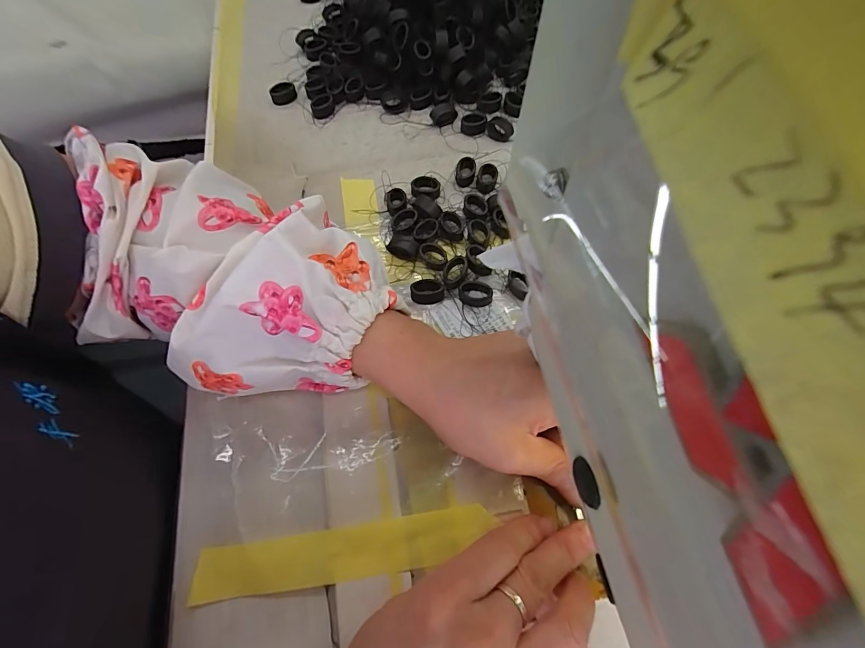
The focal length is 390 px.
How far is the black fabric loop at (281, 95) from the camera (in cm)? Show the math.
Edge pixels: (270, 98), (296, 89)
True size ~ 2.3 cm
Apparent size = sqrt((296 - 270)**2 + (98 - 89)**2) = 28 px
Distance from the camera = focal length * true size / apparent size = 390 * 2.3 / 28 = 32.0 cm
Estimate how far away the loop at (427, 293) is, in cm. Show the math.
Edge pixels: (410, 291), (445, 291)
True size ~ 2.2 cm
Apparent size = 445 - 410 = 35 px
Distance from the camera = focal length * true size / apparent size = 390 * 2.2 / 35 = 24.5 cm
